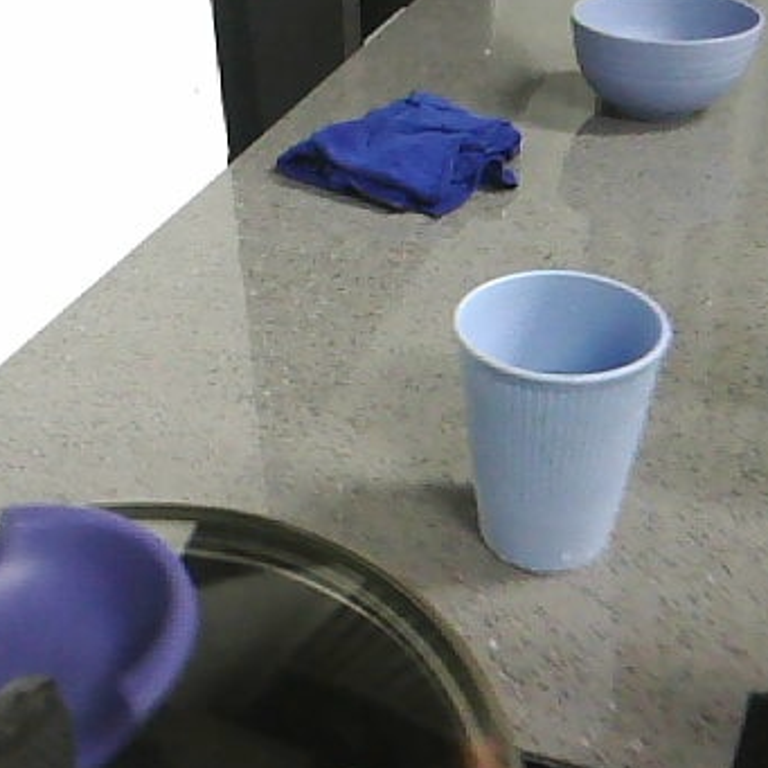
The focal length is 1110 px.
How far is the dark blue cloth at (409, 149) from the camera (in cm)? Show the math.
Physical size ≈ 14.2 cm
Opposite edges: (325, 126), (516, 180)
Apparent size = √((516 − 325)² + (180 − 126)²) = 198 px
Depth = focal length × physical size / apparent size = 1110 × 14.2 / 198 = 79.6 cm
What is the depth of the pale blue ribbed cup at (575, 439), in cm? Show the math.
Physical size ≈ 12.3 cm
Opposite edges: (555, 270), (590, 561)
Apparent size = √((590 − 555)² + (561 − 270)²) = 293 px
Depth = focal length × physical size / apparent size = 1110 × 12.3 / 293 = 46.6 cm
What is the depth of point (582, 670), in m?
0.428
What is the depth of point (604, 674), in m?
0.427
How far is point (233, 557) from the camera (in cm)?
25.9
